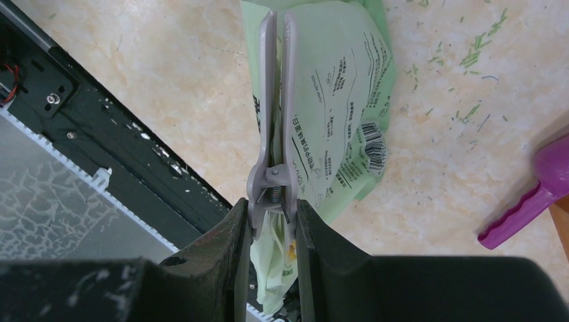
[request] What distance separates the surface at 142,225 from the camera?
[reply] 44.7 centimetres
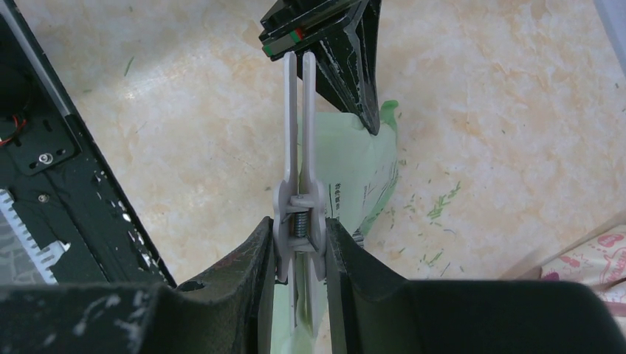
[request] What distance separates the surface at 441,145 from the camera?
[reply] 44.4 centimetres
